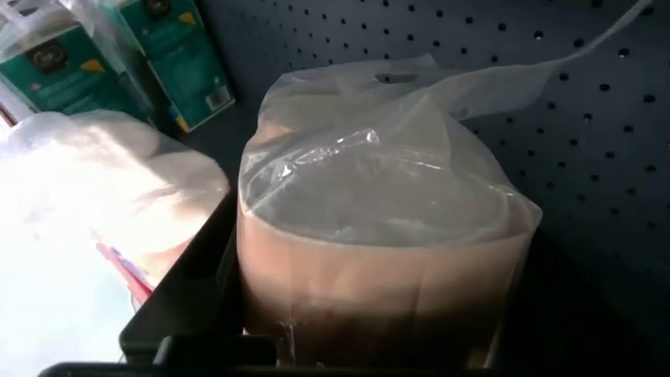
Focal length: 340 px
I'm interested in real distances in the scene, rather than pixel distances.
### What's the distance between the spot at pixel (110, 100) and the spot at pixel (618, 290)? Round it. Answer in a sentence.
The spot at pixel (110, 100) and the spot at pixel (618, 290) are 64cm apart.

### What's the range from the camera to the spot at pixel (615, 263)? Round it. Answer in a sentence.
In this image, the depth of the spot at pixel (615, 263) is roughly 32cm.

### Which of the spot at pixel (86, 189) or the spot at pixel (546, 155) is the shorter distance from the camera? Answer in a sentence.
Of the spot at pixel (86, 189) and the spot at pixel (546, 155), nearest the camera position is the spot at pixel (86, 189).

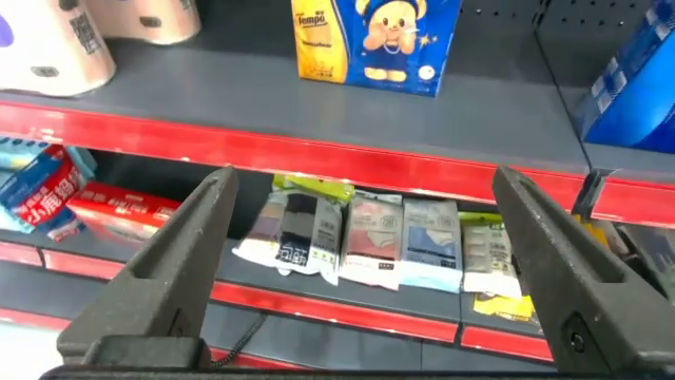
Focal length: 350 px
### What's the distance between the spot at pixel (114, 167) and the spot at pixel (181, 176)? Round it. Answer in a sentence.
The spot at pixel (114, 167) and the spot at pixel (181, 176) are 17cm apart.

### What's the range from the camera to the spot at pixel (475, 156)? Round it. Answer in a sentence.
In this image, the depth of the spot at pixel (475, 156) is roughly 33cm.

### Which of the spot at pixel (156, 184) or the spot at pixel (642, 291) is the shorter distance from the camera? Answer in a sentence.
Of the spot at pixel (156, 184) and the spot at pixel (642, 291), nearest the camera position is the spot at pixel (642, 291).

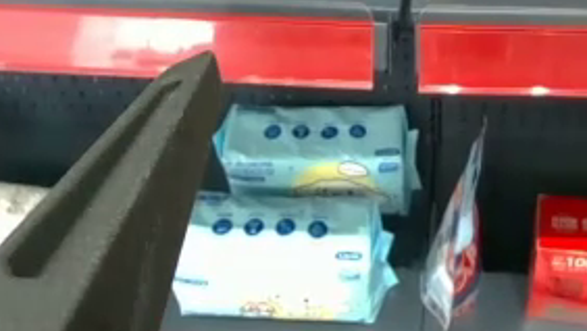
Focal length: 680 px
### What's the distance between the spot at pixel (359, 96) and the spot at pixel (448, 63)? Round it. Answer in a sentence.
The spot at pixel (359, 96) and the spot at pixel (448, 63) are 37cm apart.

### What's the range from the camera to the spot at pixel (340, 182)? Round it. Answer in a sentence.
In this image, the depth of the spot at pixel (340, 182) is roughly 73cm.

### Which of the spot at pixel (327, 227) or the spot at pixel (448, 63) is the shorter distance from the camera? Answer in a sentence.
Of the spot at pixel (327, 227) and the spot at pixel (448, 63), nearest the camera position is the spot at pixel (448, 63).

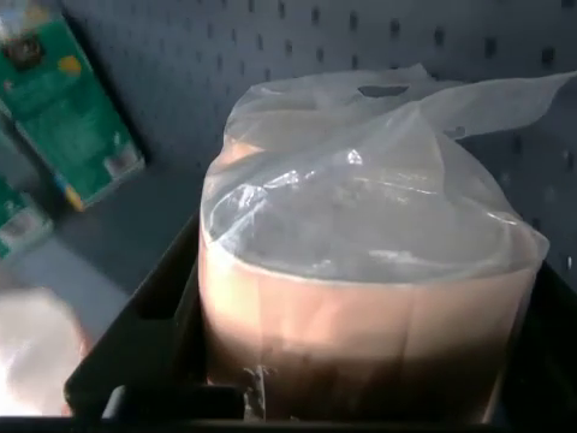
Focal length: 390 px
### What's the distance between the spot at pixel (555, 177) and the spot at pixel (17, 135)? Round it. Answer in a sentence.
The spot at pixel (555, 177) and the spot at pixel (17, 135) are 51cm apart.

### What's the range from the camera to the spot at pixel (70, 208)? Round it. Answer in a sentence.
In this image, the depth of the spot at pixel (70, 208) is roughly 51cm.

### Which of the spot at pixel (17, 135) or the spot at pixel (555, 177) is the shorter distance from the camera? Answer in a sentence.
Of the spot at pixel (17, 135) and the spot at pixel (555, 177), nearest the camera position is the spot at pixel (555, 177).

